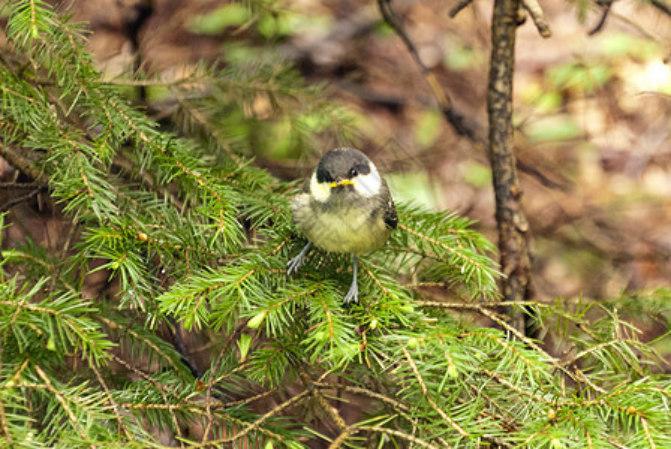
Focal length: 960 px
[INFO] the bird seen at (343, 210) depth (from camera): 43.6 centimetres.
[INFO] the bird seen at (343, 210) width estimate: 4.8 centimetres.
